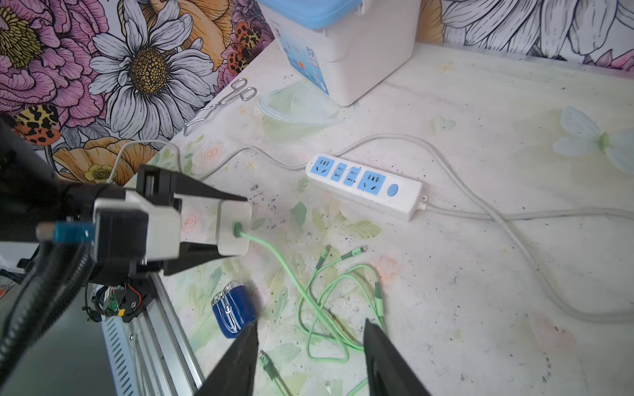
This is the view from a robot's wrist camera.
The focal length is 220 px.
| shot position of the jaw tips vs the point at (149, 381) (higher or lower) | higher |
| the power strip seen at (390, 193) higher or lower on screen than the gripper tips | higher |
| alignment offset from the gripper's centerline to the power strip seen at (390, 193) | right: 0.11 metres; down: 0.04 metres |
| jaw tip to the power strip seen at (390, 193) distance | 0.27 metres |
